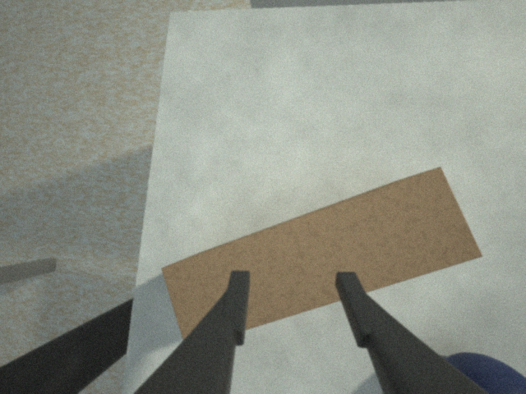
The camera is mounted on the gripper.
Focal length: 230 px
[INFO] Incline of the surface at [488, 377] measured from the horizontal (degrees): 65°
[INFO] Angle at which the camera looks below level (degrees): 81°
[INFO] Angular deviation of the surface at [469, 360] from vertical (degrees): 2°
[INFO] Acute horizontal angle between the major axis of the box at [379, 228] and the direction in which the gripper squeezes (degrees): 21°
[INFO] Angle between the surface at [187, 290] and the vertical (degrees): 90°
